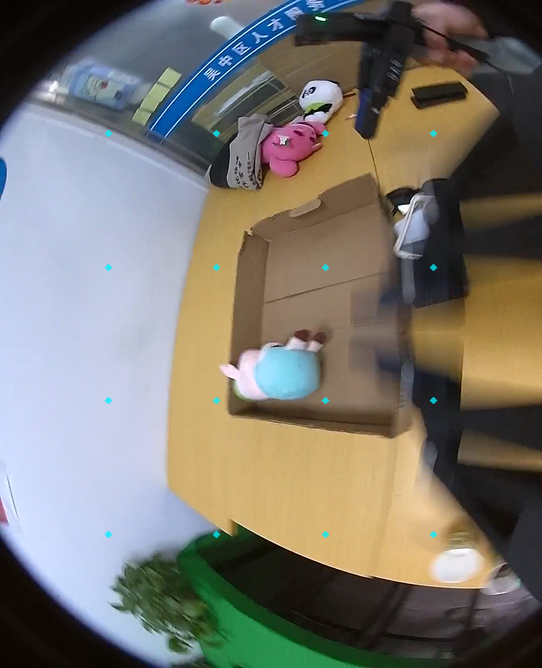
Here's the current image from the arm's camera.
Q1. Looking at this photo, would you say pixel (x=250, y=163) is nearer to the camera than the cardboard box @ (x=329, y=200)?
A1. Nope

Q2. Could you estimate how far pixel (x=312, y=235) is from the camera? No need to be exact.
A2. 56 cm

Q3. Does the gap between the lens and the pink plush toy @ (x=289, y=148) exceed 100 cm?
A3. Nope

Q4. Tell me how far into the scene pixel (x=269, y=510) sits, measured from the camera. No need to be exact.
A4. 48 cm

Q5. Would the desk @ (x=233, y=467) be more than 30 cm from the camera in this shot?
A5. Yep

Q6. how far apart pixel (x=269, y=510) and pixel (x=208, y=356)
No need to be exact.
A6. 46 cm

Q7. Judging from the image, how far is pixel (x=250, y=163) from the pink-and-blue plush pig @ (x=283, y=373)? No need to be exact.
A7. 68 cm

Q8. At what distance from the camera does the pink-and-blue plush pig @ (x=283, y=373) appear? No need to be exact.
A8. 42 cm

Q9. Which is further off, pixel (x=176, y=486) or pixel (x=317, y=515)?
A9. Pixel (x=176, y=486)

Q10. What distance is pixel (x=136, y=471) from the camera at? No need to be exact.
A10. 70 cm

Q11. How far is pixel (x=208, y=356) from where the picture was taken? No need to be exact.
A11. 74 cm

